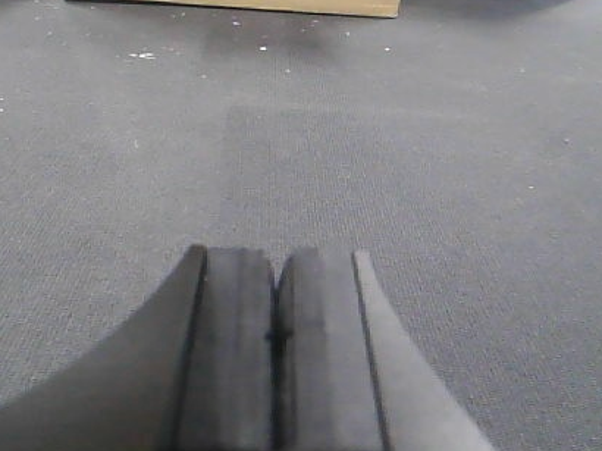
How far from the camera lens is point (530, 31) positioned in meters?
0.946

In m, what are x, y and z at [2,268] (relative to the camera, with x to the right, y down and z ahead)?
(-0.149, 0.021, 0.360)

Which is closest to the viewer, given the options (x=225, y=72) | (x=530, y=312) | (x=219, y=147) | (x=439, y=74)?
(x=530, y=312)

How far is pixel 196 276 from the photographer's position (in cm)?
10.5

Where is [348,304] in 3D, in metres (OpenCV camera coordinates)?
(0.006, 0.010, 0.099)

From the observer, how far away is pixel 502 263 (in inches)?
16.30

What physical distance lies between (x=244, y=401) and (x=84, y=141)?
45.3 cm

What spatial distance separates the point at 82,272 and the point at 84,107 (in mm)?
239

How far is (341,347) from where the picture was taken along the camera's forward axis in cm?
9.0

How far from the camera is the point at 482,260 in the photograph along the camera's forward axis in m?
0.414

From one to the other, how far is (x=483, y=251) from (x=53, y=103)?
350 mm

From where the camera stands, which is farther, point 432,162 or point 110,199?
point 432,162

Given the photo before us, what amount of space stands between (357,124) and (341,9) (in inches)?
15.88

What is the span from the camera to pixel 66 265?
0.369 metres

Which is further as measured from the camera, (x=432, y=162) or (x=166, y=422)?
(x=432, y=162)

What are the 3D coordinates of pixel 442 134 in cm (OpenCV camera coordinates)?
(11.3, -7.3, 58.2)

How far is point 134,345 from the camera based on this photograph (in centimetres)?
8.7

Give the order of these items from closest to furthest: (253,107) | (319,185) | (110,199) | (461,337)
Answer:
(461,337) < (110,199) < (319,185) < (253,107)

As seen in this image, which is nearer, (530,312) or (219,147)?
(530,312)

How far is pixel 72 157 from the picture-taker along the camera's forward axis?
0.481 metres

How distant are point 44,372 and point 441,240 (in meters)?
0.232

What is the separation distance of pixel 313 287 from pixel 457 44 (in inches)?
31.46

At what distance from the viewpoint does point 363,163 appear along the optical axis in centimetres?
51.7
